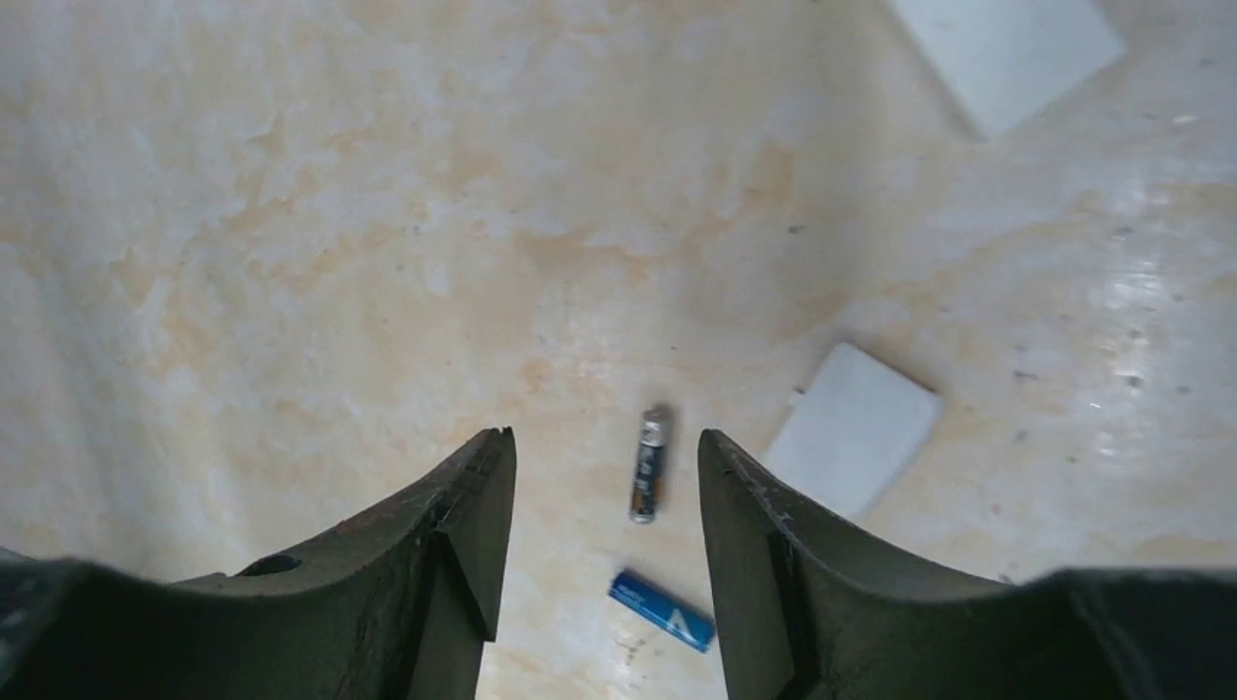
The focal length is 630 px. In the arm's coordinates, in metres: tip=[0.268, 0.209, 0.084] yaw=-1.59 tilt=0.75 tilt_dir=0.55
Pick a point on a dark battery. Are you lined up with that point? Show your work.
Dark battery: at (655, 422)
Spot straight below the gripper: (701, 367)
Offset right in the image ≈ -0.014 m
Offset up in the image ≈ -0.020 m
Image right, in the arm's axes = (cos(yaw), sin(yaw)) = (cos(-1.59), sin(-1.59)) = (-0.019, -1.000)
Image up, in the arm's axes = (-sin(yaw), cos(yaw)) = (1.000, -0.019)
Move = offset right * image right + offset up * image up = -0.014 * (-0.019, -1.000) + (-0.020) * (1.000, -0.019) = (-0.020, 0.014) m
New position = tip + move = (0.268, 0.209) + (-0.020, 0.014) = (0.248, 0.223) m
Distance to move = sqrt((-0.020)^2 + 0.014^2) = 0.024 m
Lined up (within 0.02 m)? 0.024 >= 0.02, so no
